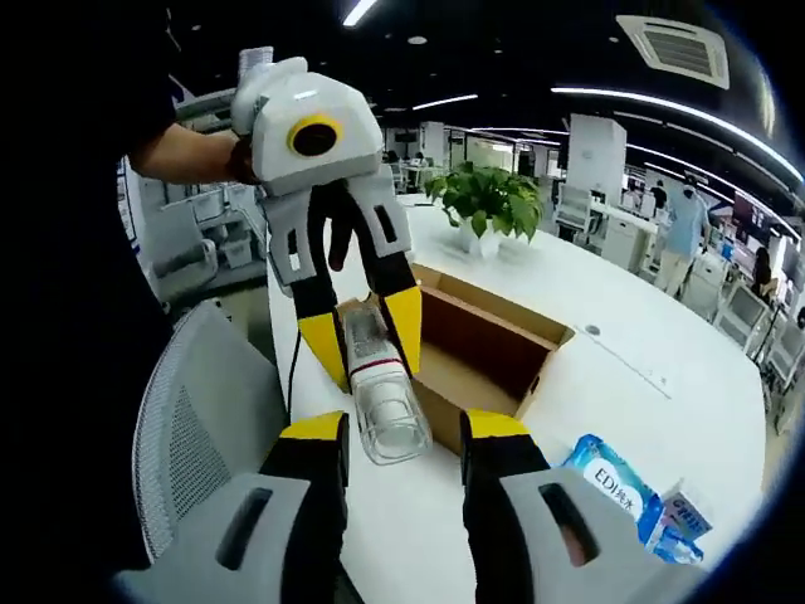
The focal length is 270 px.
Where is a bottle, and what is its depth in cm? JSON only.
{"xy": [395, 430], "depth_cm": 9.1}
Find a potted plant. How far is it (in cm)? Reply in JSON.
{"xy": [487, 201], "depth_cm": 69.3}
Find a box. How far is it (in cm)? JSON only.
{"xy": [487, 346], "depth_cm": 38.6}
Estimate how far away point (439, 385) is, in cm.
37.2
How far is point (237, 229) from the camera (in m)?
2.445
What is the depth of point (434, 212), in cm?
135.9
